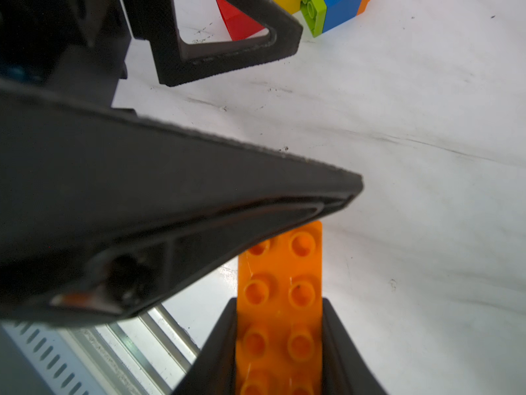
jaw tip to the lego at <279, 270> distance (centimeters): 2.9
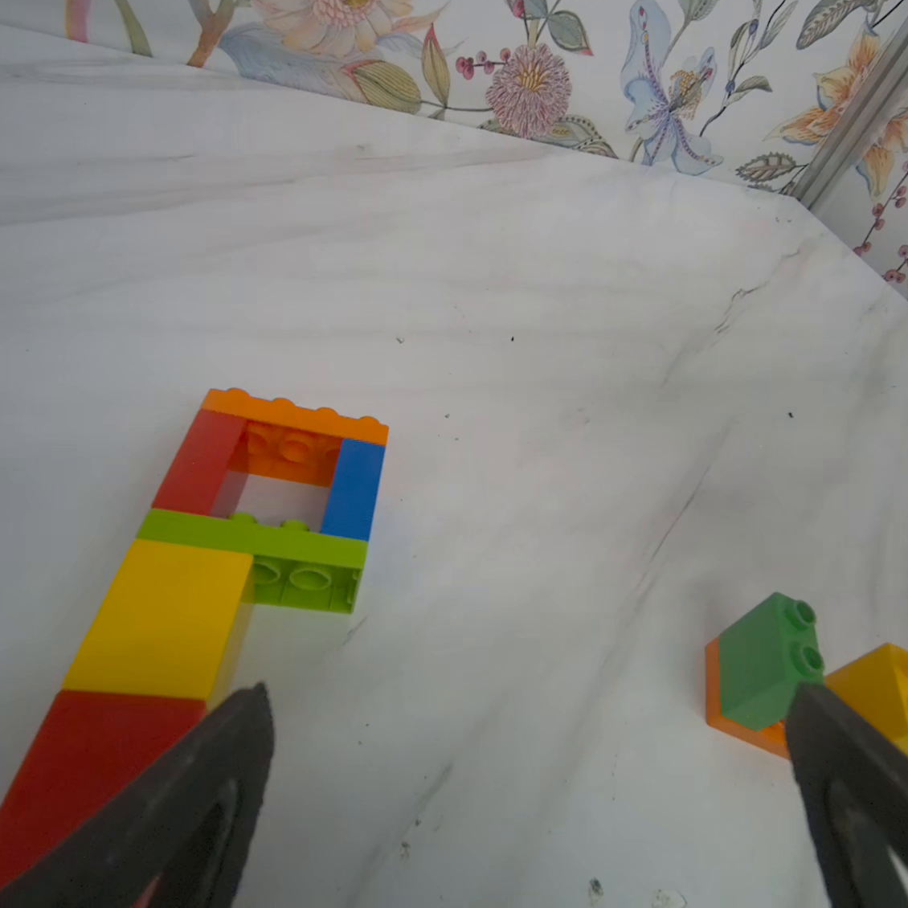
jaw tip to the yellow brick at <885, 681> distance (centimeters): 14.8
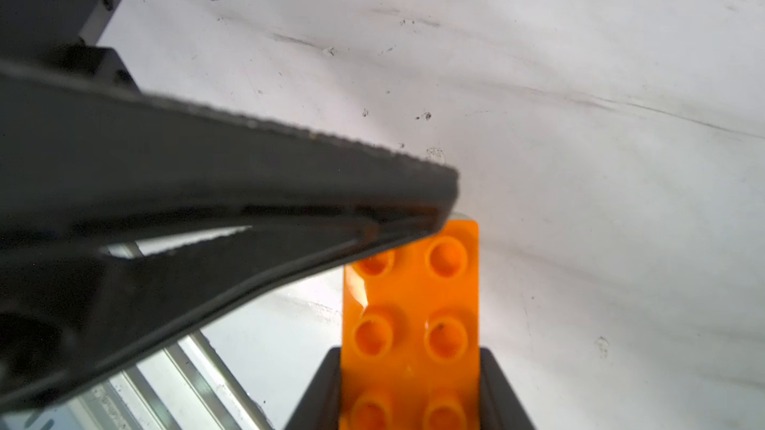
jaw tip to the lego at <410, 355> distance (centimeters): 2.2
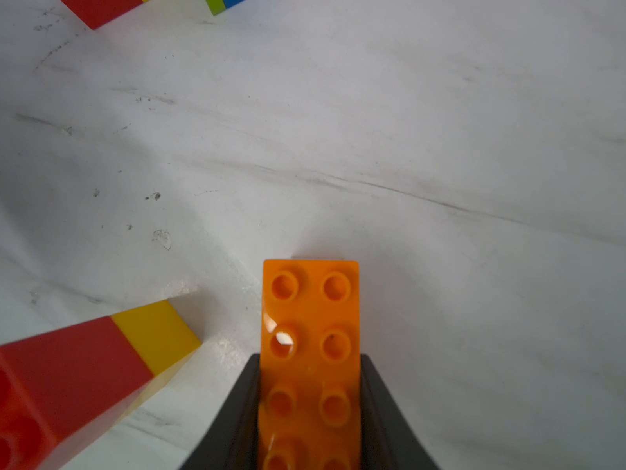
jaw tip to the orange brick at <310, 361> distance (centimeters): 2.1
